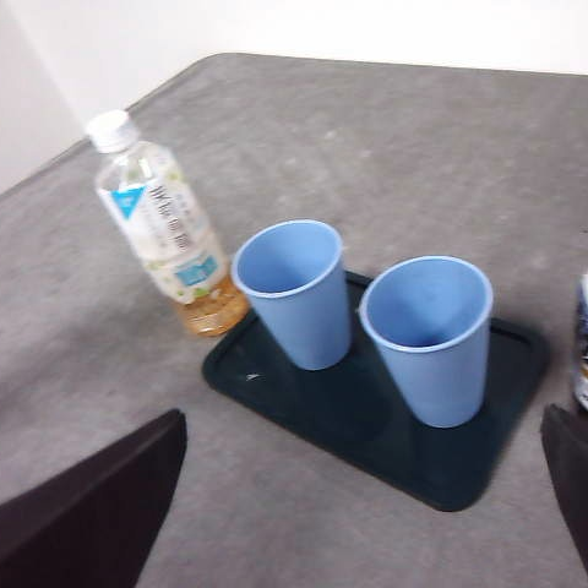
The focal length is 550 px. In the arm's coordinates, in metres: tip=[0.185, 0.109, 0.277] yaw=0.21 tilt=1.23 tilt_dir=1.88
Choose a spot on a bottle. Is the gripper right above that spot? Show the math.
Bottle: at (142, 189)
Going straight down, the gripper lands: below the image
Offset right in the image ~ -0.185 m
Offset up in the image ~ 0.278 m
Image right, in the arm's axes = (cos(yaw), sin(yaw)) = (cos(0.21), sin(0.21)) = (0.978, 0.208)
Image up, in the arm's axes = (-sin(yaw), cos(yaw)) = (-0.208, 0.978)
Move = offset right * image right + offset up * image up = -0.185 * (0.978, 0.208) + 0.278 * (-0.208, 0.978) = (-0.239, 0.233) m
New position = tip + move = (0.185, 0.109) + (-0.239, 0.233) = (-0.054, 0.342) m
Length of the move = sqrt((-0.239)**2 + 0.233**2) = 0.334 m
Lined up (within 0.02 m)? 0.334 >= 0.02, so no
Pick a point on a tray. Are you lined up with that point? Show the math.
Tray: at (347, 407)
Going straight down, the gripper lands: below the image
Offset right in the image ~ -0.074 m
Offset up in the image ~ 0.186 m
Image right, in the arm's axes = (cos(yaw), sin(yaw)) = (cos(0.21), sin(0.21)) = (0.978, 0.208)
Image up, in the arm's axes = (-sin(yaw), cos(yaw)) = (-0.208, 0.978)
Move = offset right * image right + offset up * image up = -0.074 * (0.978, 0.208) + 0.186 * (-0.208, 0.978) = (-0.111, 0.167) m
New position = tip + move = (0.185, 0.109) + (-0.111, 0.167) = (0.074, 0.276) m
Length of the move = sqrt((-0.111)**2 + 0.167**2) = 0.201 m
Lined up (within 0.02 m)? 0.201 >= 0.02, so no
